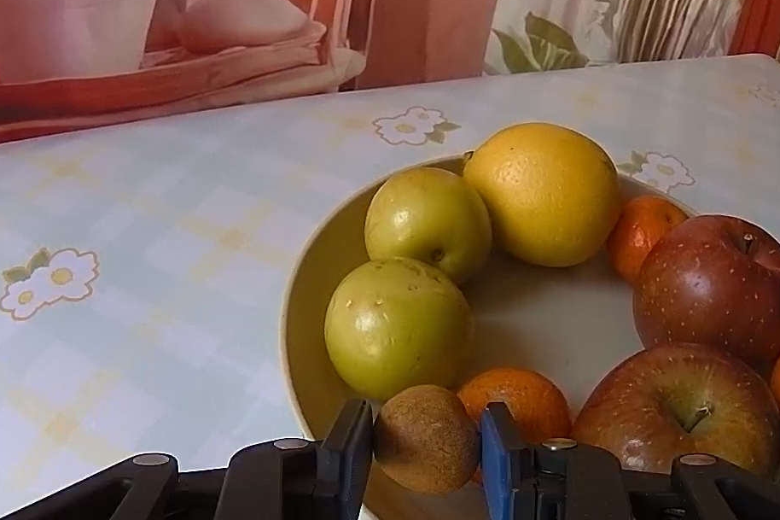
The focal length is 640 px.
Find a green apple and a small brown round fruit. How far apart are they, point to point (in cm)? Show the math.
Green apple: pixel (398, 324), depth ≈ 18.3 cm
Small brown round fruit: pixel (427, 443), depth ≈ 14.4 cm
Gap across the image ≈ 2.5 cm
Depth gap = 18.3 - 14.4 = 3.9 cm
Straight-line distance = √(gap across the image² + depth gap²) = √(2.5² + 3.9²) = 4.6 cm
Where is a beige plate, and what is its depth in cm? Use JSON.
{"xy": [564, 324], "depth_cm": 23.8}
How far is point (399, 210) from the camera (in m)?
0.22
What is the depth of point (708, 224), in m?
0.20
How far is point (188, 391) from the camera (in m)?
0.20
